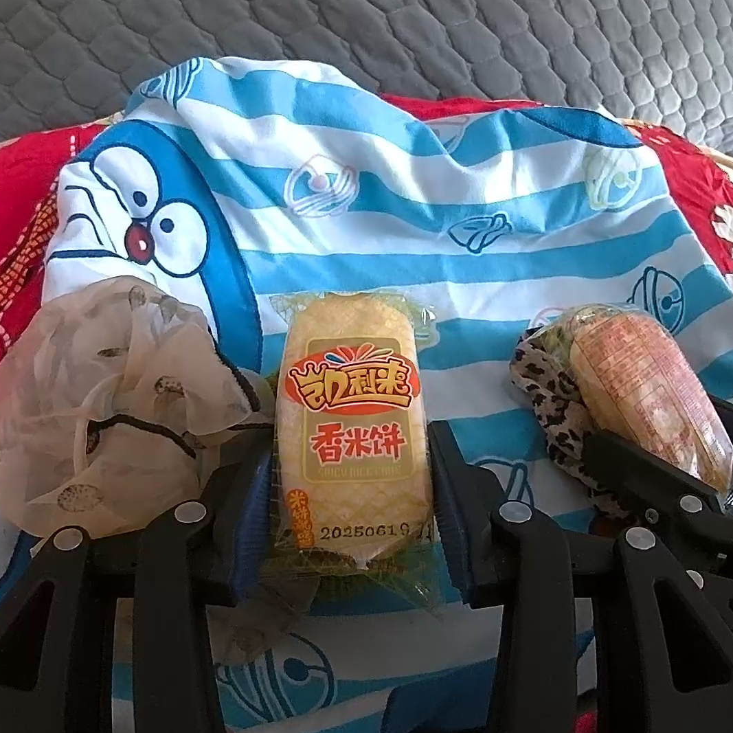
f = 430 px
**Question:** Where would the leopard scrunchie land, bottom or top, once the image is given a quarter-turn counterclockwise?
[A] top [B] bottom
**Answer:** A

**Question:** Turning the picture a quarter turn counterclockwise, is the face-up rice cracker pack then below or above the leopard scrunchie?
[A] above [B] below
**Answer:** B

